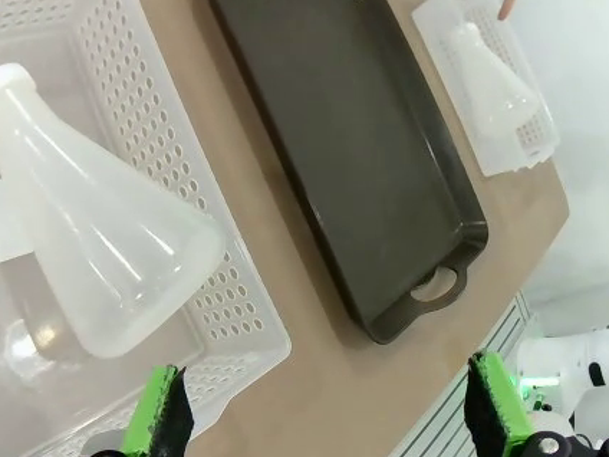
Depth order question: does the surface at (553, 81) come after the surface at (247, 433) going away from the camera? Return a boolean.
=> True
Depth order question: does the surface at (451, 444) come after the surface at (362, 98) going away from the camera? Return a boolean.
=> True
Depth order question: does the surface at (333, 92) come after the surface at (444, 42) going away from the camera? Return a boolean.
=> False
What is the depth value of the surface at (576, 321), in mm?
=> From the viewpoint of this photo, the surface at (576, 321) is 1811 millimetres away.
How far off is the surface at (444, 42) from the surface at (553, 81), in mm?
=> The estimated distance from the surface at (444, 42) to the surface at (553, 81) is 1099 millimetres.
